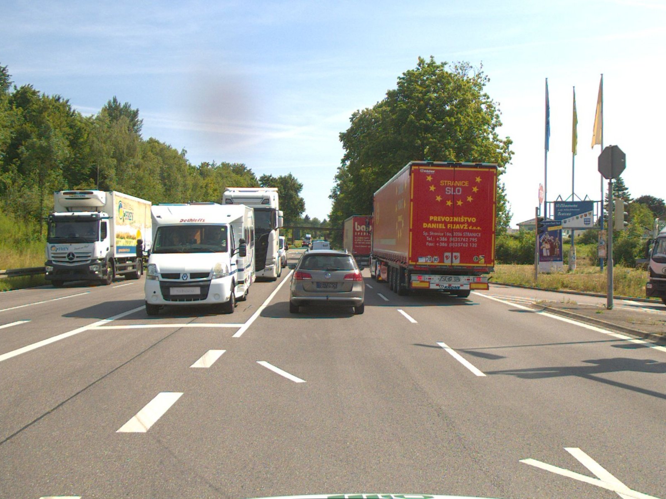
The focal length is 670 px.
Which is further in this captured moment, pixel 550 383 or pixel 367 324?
pixel 367 324

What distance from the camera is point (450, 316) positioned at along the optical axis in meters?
16.1

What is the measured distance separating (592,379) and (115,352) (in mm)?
6767

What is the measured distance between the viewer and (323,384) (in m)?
7.82

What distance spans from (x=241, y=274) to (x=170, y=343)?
608 centimetres

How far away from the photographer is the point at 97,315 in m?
16.6

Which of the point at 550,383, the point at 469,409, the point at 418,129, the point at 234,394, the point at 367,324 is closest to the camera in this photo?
the point at 469,409

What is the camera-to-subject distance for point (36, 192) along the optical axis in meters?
54.9

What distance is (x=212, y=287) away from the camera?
14951 mm

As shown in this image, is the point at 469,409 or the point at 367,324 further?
the point at 367,324

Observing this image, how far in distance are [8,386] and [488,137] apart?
53861 mm

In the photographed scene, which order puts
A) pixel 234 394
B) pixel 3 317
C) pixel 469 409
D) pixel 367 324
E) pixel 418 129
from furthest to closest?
pixel 418 129
pixel 3 317
pixel 367 324
pixel 234 394
pixel 469 409

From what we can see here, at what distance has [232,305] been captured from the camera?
15.5 metres

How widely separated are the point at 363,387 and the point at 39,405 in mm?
3393

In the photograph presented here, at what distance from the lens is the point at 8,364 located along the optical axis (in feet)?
31.0

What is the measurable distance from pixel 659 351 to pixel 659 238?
16.4m

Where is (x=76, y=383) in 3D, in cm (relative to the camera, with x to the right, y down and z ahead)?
(-297, 148, 784)

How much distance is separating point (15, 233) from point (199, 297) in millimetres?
39138

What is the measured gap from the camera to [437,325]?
14.1 meters

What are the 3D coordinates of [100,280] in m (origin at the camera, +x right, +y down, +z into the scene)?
(-9.85, 1.26, 28.63)

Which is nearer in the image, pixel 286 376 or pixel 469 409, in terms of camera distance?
pixel 469 409

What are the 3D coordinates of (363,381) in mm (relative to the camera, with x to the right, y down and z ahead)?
(358, 1493, 7946)

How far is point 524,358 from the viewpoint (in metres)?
9.91
